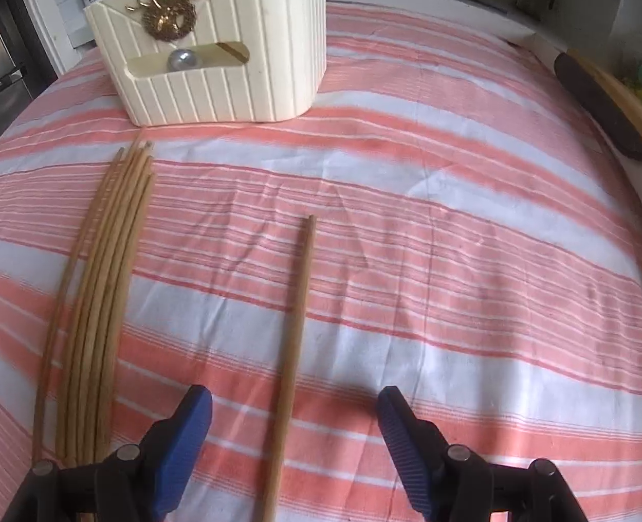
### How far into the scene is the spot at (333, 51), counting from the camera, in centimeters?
28.4 centimeters

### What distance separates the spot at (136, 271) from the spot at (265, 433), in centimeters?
10.7 centimeters

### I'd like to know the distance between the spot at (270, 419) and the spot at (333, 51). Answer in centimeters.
33.6 centimeters

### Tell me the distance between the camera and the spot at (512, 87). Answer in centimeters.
27.8 centimeters

